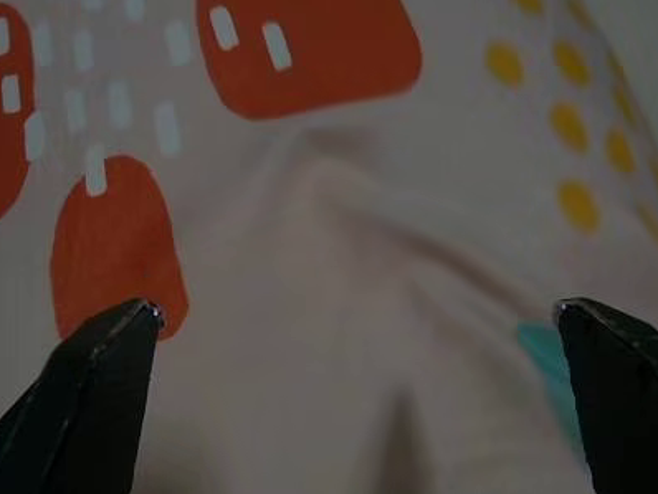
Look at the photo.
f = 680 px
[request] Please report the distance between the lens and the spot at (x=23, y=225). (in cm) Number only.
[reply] 20
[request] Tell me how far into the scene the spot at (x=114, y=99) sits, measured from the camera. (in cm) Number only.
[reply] 21
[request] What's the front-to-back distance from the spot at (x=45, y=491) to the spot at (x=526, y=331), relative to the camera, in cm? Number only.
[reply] 12
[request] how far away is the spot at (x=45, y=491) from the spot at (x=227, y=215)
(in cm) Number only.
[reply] 13
